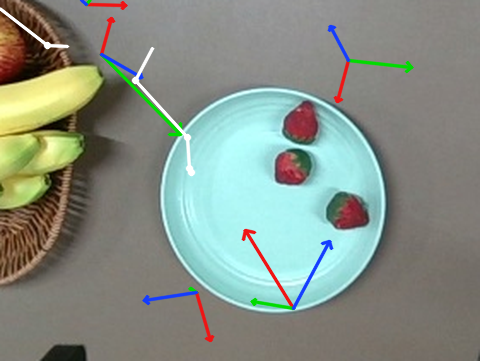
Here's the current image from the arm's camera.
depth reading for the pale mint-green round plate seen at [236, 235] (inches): 23.9
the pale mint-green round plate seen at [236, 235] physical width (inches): 7.9
